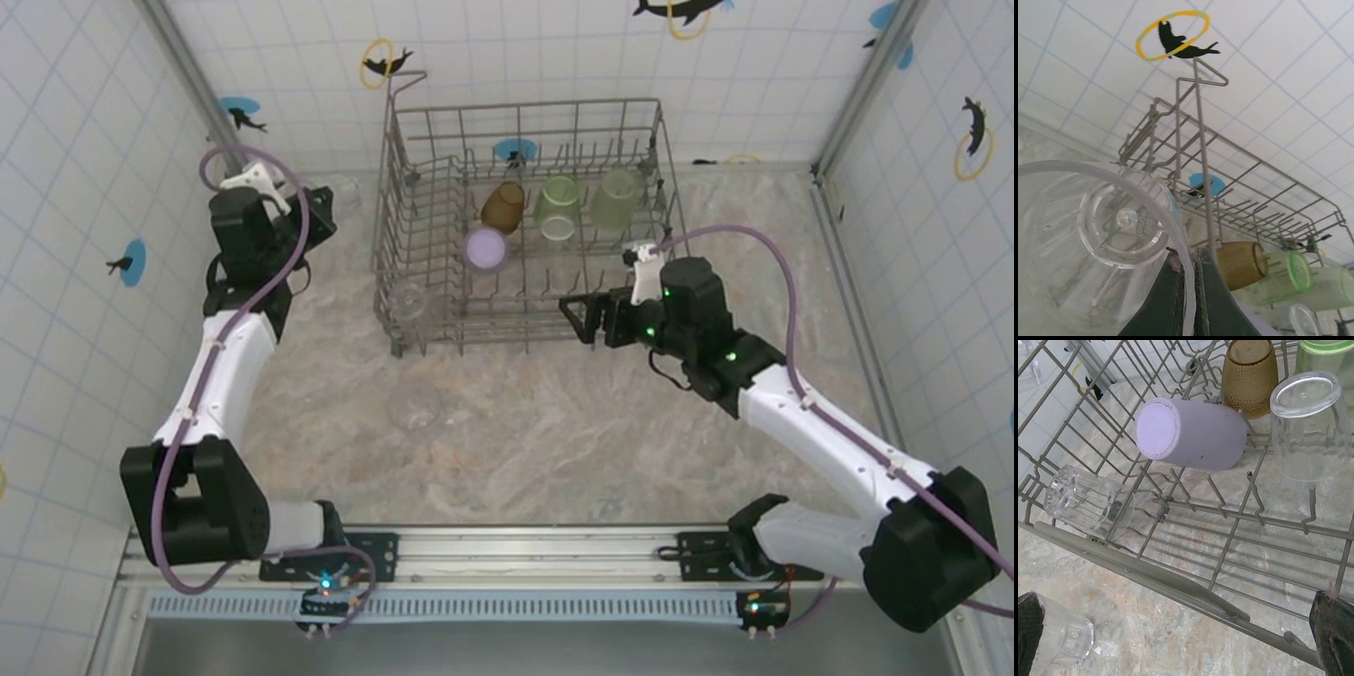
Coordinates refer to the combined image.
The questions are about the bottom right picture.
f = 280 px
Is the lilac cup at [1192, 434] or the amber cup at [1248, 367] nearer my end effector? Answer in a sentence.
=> Between the amber cup at [1248, 367] and the lilac cup at [1192, 434], the end-of-arm tool is nearest to the lilac cup.
